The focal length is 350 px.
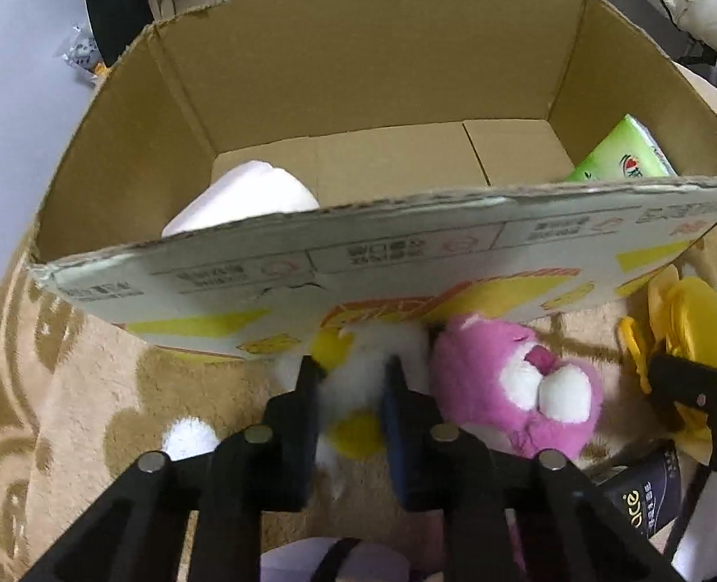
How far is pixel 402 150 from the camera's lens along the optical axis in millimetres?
204

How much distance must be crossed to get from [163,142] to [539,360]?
0.189 metres

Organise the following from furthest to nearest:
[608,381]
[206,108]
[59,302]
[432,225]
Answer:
[59,302]
[206,108]
[608,381]
[432,225]

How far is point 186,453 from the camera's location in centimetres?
14.4

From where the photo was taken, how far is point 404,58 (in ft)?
0.537

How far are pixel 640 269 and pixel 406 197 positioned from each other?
0.412ft

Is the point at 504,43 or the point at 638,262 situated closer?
the point at 638,262

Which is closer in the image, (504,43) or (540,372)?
(540,372)

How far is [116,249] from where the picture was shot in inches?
2.42

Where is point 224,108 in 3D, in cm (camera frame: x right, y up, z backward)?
(-7.9, 10.8, -17.9)

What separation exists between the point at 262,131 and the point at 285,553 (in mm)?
221

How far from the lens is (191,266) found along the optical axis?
69mm

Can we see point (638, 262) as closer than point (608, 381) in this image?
Yes

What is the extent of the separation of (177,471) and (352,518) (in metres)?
0.092

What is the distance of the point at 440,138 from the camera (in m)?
0.206

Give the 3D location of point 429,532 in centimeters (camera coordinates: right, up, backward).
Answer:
(3.1, -10.5, -12.5)

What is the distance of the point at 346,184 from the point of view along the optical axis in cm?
19.6

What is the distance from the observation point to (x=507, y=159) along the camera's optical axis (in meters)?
0.196

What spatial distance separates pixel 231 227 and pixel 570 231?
0.077m

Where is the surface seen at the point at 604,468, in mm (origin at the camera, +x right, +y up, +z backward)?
(121, -88, -127)

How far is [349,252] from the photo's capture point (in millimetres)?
72

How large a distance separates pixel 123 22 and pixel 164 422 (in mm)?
1043

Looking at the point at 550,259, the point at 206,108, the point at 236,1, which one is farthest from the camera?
the point at 206,108
